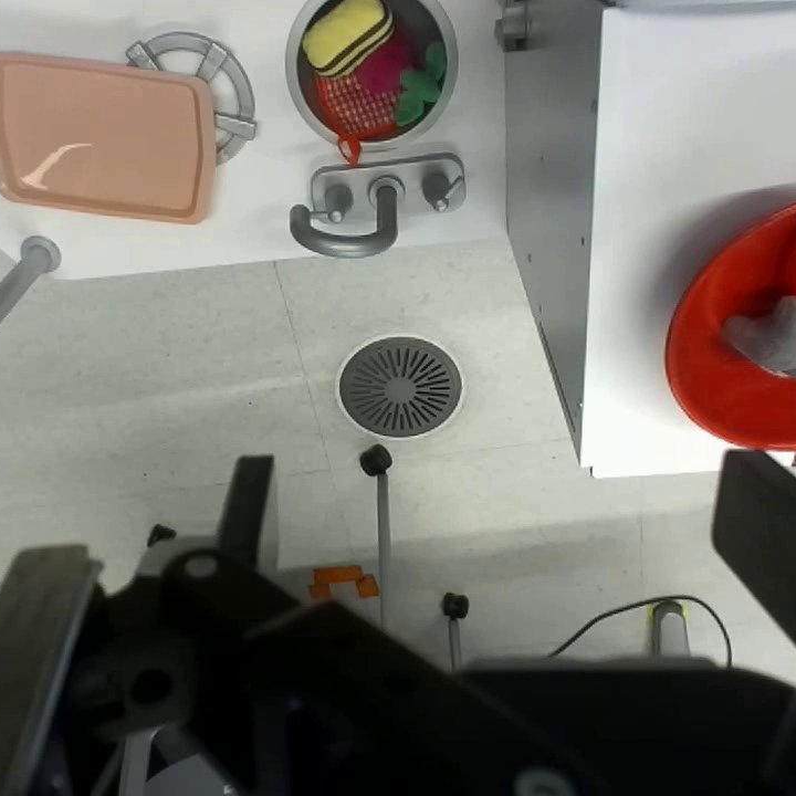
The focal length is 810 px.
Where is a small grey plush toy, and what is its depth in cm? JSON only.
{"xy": [789, 341], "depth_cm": 45.4}
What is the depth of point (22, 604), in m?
0.104
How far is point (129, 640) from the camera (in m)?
0.110
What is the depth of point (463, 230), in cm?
87.8
